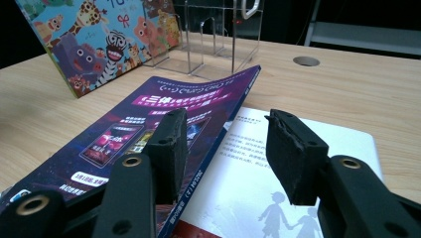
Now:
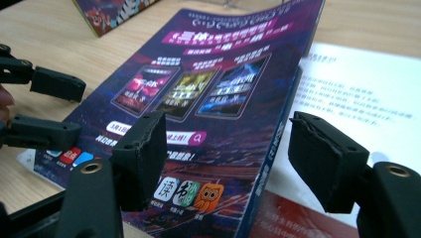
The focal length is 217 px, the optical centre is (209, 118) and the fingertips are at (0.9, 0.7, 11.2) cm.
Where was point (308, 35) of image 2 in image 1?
[236, 104]
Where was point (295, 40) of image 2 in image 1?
[227, 107]
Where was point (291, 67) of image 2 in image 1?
[218, 128]
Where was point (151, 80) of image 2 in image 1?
[117, 136]
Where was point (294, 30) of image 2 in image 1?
[229, 99]
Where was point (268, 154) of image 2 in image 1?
[185, 193]
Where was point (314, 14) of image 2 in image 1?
[245, 87]
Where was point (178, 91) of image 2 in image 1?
[138, 146]
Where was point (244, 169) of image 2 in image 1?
[165, 205]
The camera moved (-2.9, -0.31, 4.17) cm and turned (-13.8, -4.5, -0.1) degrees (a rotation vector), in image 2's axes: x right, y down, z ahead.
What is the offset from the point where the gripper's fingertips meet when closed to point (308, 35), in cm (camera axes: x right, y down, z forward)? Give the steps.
In image 1: (236, 104)
Lens distortion: small
Corrected for the turn = (236, 104) rotated by (13.8, 4.5, 0.1) degrees = (255, 49)
Disparity in x = 255 - 308 = -53 px
Pixels from centre = 255 - 209 = 46 px
Depth = (focal length * move right - pixels from centre * move ahead) / disparity = (217 * (-2.9) - 46 * 4.17) / (-53) = (-629.3 - 191.82) / (-53) = -821.12 / (-53) = 15.5 cm
Right of the camera ≈ 7.1 cm
Down from the camera ≈ -6.1 cm
Offset = (right, down, depth) - fingertips = (7.1, -6.1, 15.5) - (0.9, 0.7, 11.2) = (6.2, -6.8, 4.3) cm
Is that point where the fingertips would close? no
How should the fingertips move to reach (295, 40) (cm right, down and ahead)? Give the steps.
In image 1: (227, 107)
Lens distortion: small
Corrected for the turn = (227, 107) rotated by (13.8, 4.5, 0.1) degrees = (246, 53)
Disparity in x = 246 - 295 = -49 px
Pixels from centre = 246 - 209 = 37 px
Depth = (focal length * move right - pixels from centre * move ahead) / disparity = (217 * (-2.9) - 37 * 4.17) / (-49) = (-629.3 - 154.29) / (-49) = -783.59 / (-49) = 16.0 cm
Right of the camera ≈ 6.4 cm
Down from the camera ≈ -5.9 cm
Offset = (right, down, depth) - fingertips = (6.4, -5.9, 16.0) - (0.9, 0.7, 11.2) = (5.5, -6.6, 4.8) cm
Is that point where the fingertips would close? no
